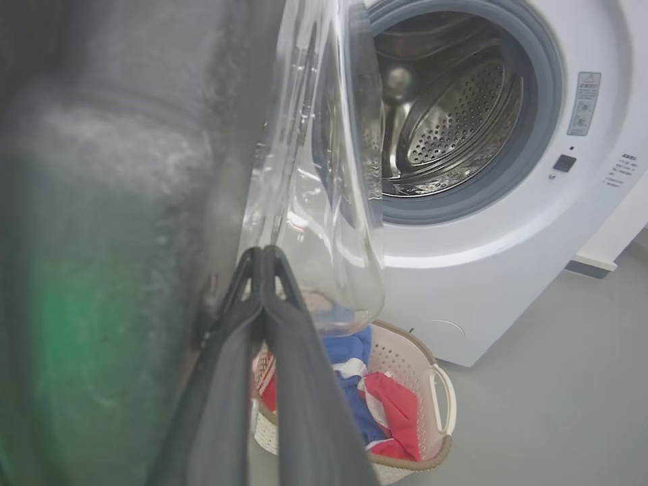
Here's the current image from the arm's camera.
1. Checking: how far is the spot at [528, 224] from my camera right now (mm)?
~560 mm
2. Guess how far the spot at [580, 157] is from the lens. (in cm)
~49.7 cm
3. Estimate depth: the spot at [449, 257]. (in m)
~0.606 m
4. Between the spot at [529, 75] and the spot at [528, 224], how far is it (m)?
~0.223 m
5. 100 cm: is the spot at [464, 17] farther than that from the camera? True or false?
false
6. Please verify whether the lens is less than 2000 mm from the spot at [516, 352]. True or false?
true
